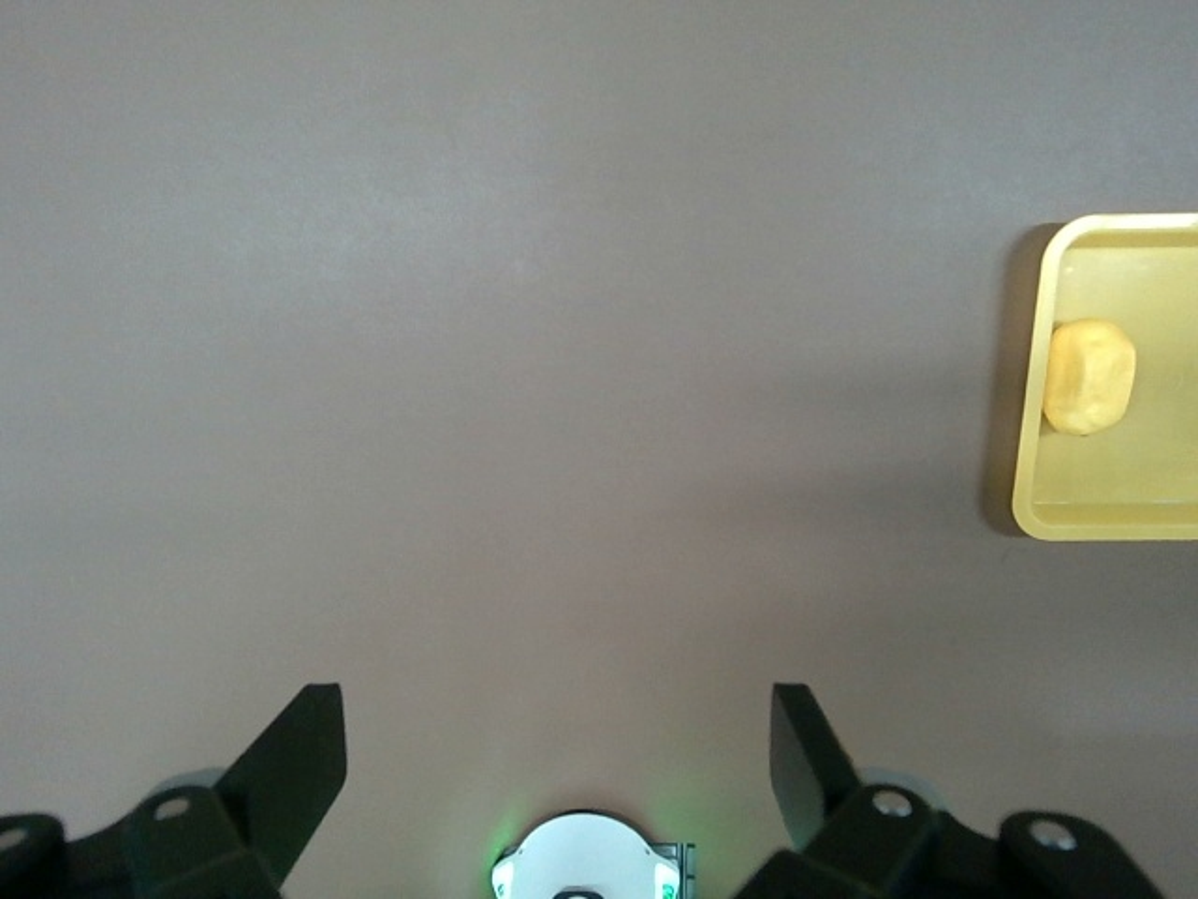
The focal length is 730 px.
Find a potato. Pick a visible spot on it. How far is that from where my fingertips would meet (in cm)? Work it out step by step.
Where the fingertips would meet: pixel (559, 731), depth ≈ 16.4 cm
Potato: pixel (1090, 375), depth ≈ 55.7 cm
Ahead = object depth - fingertip depth = 55.7 - 16.4 = 39.3 cm
Right of the fingertips ≈ 38.7 cm
Down from the fingertips ≈ -12.6 cm
Distance = √(ahead² + right² + down²) = √(39.3² + 38.7² + (-12.6)²) = 56.6 cm
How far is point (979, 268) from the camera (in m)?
0.581
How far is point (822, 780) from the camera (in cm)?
11.5
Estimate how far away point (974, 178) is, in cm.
56.6
